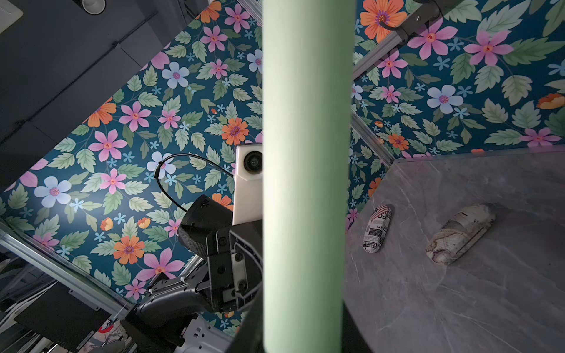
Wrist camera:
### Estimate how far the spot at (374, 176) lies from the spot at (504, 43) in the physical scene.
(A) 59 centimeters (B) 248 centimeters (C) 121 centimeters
(A) 59 centimeters

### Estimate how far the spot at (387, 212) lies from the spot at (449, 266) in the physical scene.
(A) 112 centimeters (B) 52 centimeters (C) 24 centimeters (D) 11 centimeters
(C) 24 centimeters

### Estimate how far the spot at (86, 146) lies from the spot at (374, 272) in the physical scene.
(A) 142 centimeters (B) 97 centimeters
(B) 97 centimeters

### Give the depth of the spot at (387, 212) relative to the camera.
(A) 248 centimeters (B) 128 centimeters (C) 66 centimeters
(C) 66 centimeters

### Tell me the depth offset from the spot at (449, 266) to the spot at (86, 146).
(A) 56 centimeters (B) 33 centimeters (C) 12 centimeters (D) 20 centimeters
(D) 20 centimeters

